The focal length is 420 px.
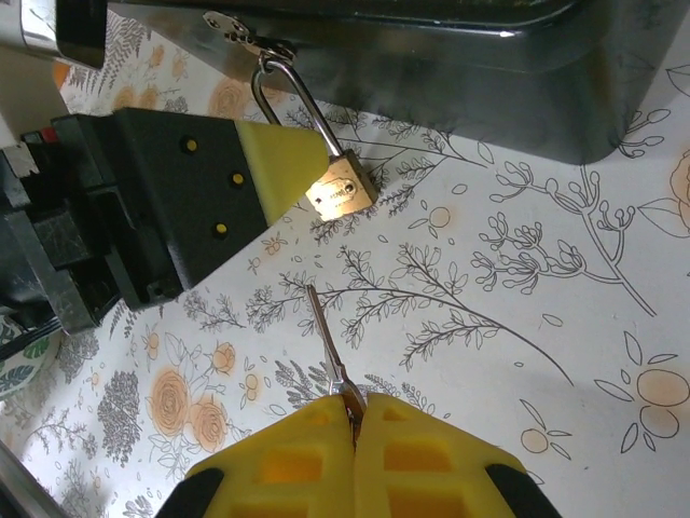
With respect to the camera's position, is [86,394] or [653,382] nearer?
[653,382]

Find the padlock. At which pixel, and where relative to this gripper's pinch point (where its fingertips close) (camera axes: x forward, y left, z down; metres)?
(341, 188), offset (0.091, 0.004, -0.066)

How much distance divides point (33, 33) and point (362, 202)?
0.416ft

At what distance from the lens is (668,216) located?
0.131 meters

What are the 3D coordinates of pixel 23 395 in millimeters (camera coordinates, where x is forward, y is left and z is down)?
(389, 304, 128)

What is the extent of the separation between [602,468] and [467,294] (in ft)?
0.231

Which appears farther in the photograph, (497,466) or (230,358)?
(230,358)

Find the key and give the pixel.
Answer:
[328,340]

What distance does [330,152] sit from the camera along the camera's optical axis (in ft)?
0.593

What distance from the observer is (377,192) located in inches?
7.69

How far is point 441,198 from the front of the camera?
176mm

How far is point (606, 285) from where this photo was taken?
0.138 m

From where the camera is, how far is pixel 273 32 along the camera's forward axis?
13.8 cm

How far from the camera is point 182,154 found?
0.131 meters

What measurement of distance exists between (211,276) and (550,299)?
0.188m

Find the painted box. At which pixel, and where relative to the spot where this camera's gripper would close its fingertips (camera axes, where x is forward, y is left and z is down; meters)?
(484, 54), offset (-0.001, -0.029, -0.081)

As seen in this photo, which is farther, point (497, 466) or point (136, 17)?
point (136, 17)

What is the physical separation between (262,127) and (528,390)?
0.131 metres

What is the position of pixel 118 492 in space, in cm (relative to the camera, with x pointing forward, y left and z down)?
(27.9, 15.4, 15.7)

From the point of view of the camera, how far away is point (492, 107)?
12.6 centimetres
